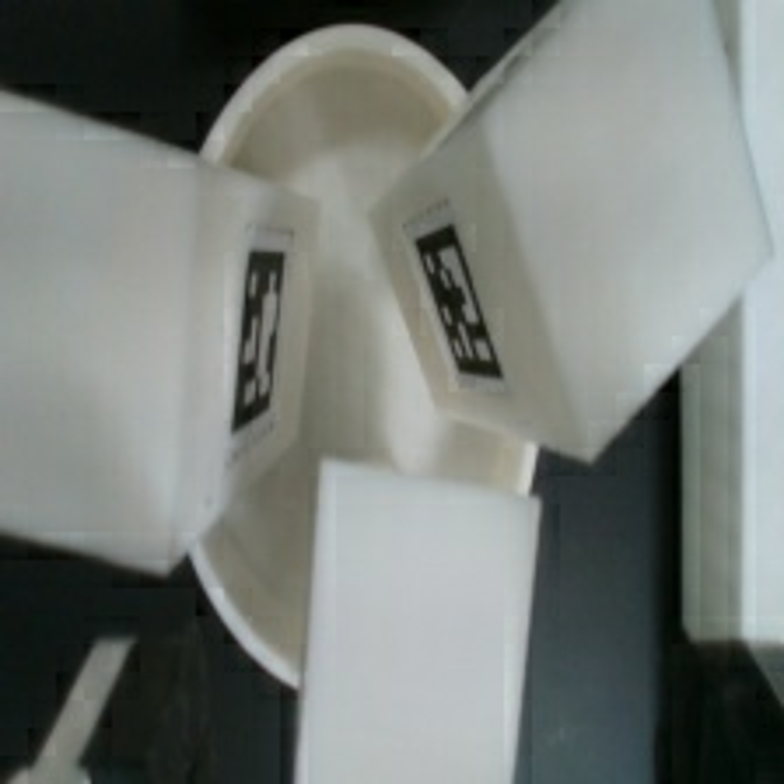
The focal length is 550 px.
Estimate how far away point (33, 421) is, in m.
0.076
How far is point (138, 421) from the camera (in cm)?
7.7
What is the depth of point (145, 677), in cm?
7.1
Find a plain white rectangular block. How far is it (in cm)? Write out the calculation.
Position in the image: (418, 631)
Endpoints: (308, 621), (528, 640)
Size in pixels = sqrt((528 - 308)^2 + (640 - 621)^2) = 221 px
Actual size ≈ 3.5 cm
Distance from the camera = focal length * actual size / size in pixels = 550 * 3.5 / 221 = 8.7 cm
